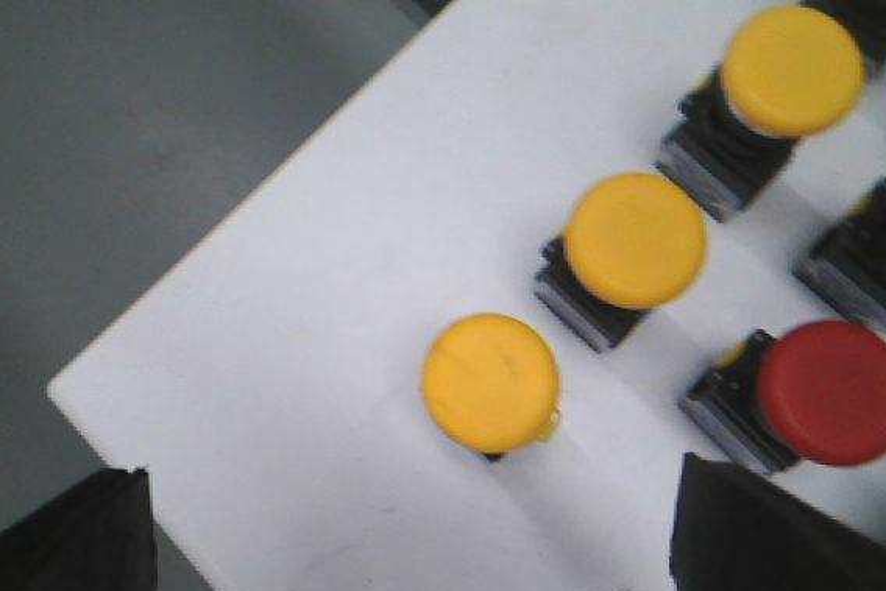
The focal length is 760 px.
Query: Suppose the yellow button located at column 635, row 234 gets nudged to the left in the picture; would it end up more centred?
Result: Yes
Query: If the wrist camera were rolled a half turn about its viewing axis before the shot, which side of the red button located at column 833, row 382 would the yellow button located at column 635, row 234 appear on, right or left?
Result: Right
